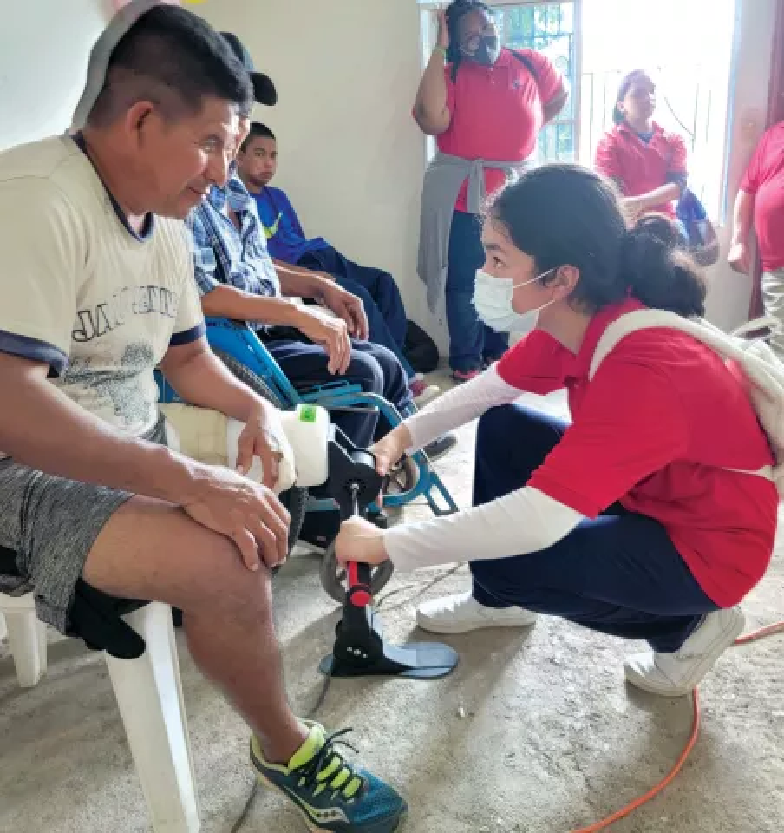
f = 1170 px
The real width of the woman's white face mask located at (503, 302) is roughly 15 centimetres.
The camera is separated from the woman's white face mask located at (503, 302) by 205 centimetres.
Of the two, the wheelchair and the prosthetic leg located at (356, 498), the farther is the wheelchair.
